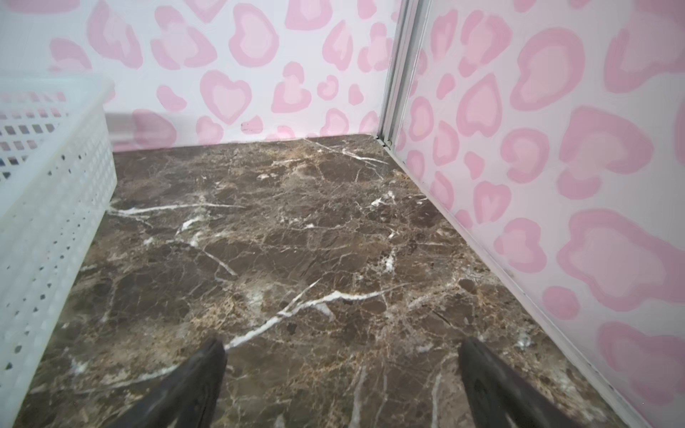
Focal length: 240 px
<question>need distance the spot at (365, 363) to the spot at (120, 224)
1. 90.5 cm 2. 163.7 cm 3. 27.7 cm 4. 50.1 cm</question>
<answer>3</answer>
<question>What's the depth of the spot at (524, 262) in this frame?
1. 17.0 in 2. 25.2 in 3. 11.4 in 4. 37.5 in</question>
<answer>3</answer>
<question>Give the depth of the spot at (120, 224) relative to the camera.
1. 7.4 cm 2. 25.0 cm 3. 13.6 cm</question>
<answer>2</answer>
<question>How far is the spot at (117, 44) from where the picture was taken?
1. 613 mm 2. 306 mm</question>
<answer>2</answer>
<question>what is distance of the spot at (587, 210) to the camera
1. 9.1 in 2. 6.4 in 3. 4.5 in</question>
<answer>1</answer>
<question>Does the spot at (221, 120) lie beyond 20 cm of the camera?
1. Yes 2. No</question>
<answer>1</answer>
